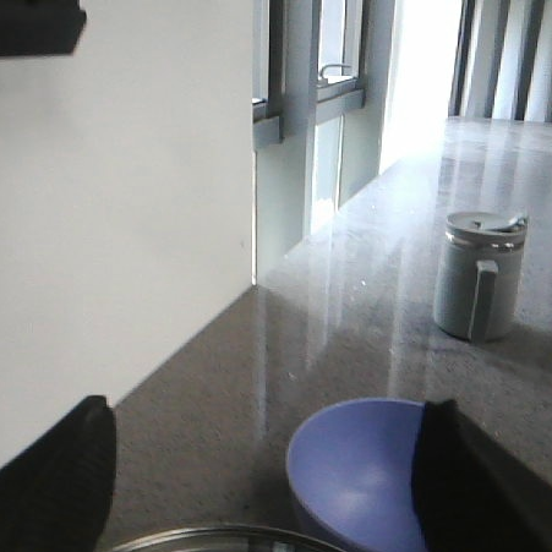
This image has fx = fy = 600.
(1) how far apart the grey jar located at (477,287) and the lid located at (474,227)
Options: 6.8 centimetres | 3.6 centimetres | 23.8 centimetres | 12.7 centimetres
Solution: 6.8 centimetres
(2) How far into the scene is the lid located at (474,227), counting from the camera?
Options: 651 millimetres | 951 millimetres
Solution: 651 millimetres
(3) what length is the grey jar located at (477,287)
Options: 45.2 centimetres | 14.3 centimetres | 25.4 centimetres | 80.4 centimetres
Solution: 14.3 centimetres
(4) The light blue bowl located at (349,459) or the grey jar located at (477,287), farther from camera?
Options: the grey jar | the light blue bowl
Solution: the grey jar
